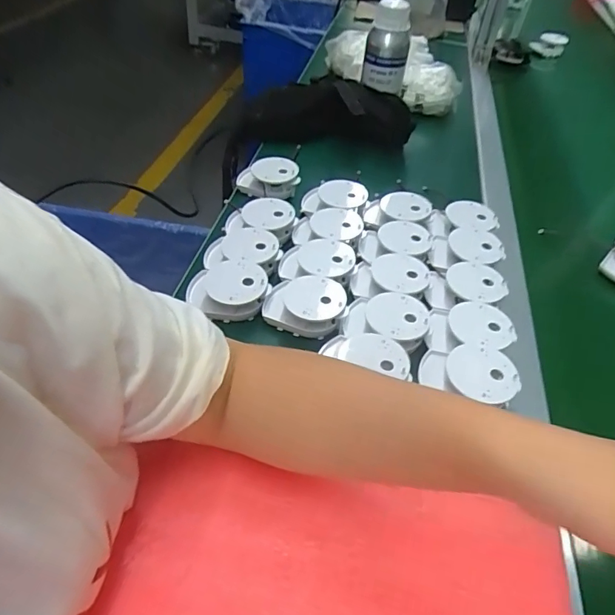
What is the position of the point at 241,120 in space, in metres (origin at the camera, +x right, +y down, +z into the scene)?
(-0.111, -0.315, 0.800)

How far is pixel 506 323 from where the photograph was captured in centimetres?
46.8

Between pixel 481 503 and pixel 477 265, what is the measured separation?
27.2 cm

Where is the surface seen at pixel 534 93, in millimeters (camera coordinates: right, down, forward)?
(586, -555, 1228)

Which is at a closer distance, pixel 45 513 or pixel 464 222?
pixel 45 513

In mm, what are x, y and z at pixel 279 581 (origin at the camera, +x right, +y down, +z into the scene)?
(-18, 182, 315)

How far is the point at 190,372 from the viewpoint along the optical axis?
29.3cm

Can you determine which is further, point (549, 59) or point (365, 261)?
point (549, 59)

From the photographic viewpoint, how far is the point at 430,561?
1.072ft

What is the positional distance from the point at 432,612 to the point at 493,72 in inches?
48.46

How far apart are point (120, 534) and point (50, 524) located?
0.106m

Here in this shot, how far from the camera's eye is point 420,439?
0.253m

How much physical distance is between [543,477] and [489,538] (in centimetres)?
14.8

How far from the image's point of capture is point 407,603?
1.013 ft

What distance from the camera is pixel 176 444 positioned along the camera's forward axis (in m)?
0.366

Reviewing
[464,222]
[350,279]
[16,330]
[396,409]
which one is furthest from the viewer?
[464,222]

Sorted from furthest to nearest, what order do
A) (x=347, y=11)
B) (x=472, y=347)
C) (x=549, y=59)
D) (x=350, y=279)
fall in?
(x=347, y=11) → (x=549, y=59) → (x=350, y=279) → (x=472, y=347)

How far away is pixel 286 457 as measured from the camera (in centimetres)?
32.0

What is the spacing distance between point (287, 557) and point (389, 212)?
40.4 cm

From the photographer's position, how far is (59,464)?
0.234 m

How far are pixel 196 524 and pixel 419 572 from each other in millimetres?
157

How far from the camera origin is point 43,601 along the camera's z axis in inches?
9.11

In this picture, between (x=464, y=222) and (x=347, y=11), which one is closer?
(x=464, y=222)
